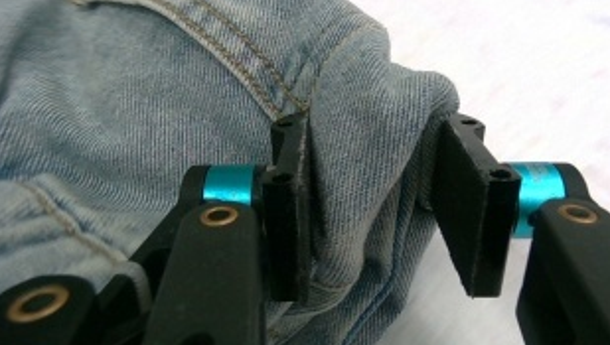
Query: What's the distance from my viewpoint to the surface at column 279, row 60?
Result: about 0.119 m
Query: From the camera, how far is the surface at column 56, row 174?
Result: about 0.142 m
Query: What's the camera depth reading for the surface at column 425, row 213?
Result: about 0.107 m
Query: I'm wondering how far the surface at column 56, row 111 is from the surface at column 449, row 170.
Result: about 0.123 m
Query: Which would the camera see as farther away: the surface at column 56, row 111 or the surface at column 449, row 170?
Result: the surface at column 56, row 111
